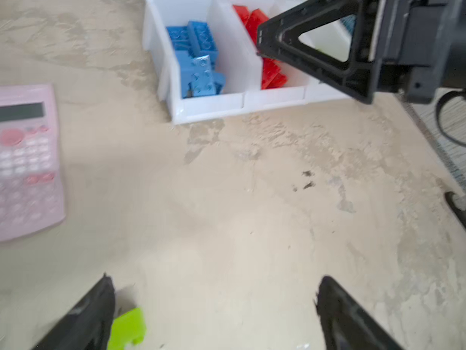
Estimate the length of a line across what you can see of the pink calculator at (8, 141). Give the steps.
Real size ≈ 15.3 cm
Edges: (3, 86), (17, 237)
Size in the image = √((17 - 3)² + (237 - 86)²) = 152 px
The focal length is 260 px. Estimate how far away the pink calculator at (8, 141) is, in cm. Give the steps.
Depth = focal length × real size / size in the image = 260 × 15.3 / 152 = 26.2 cm
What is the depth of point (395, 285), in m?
0.348
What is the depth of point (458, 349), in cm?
33.4
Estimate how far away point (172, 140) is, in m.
0.338
